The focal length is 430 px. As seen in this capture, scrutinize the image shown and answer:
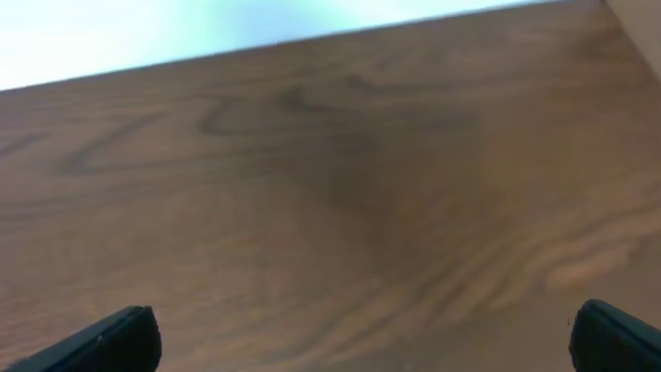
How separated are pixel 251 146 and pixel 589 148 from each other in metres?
0.379

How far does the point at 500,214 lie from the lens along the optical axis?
42.7 cm

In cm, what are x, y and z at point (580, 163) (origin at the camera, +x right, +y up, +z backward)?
(28.0, 2.5, -45.6)

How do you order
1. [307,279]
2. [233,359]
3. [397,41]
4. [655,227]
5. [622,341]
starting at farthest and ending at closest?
[397,41]
[655,227]
[307,279]
[233,359]
[622,341]

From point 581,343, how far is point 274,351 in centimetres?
31.5

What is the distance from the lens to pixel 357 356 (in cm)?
36.7

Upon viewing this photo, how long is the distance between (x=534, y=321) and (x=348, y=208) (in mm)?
206

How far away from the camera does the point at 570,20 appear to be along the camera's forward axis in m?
0.547

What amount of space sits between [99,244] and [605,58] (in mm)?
620

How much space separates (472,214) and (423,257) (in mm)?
71

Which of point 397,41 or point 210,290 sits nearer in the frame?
point 210,290

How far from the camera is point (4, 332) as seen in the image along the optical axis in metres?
0.367

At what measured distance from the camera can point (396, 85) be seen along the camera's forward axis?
48.8 cm

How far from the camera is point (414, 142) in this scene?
1.500ft

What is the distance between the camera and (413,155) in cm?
45.1

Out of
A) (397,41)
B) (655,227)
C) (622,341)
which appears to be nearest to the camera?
(622,341)

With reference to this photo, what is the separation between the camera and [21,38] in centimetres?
38.8

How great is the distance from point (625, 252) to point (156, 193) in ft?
1.558

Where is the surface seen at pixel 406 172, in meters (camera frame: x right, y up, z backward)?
(0.081, 0.014, -0.443)

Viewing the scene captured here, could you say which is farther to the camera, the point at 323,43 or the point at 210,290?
the point at 323,43

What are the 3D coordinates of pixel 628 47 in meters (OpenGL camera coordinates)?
(0.396, 0.184, -0.533)

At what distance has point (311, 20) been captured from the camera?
479 millimetres

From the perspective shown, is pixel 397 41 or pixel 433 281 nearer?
pixel 433 281
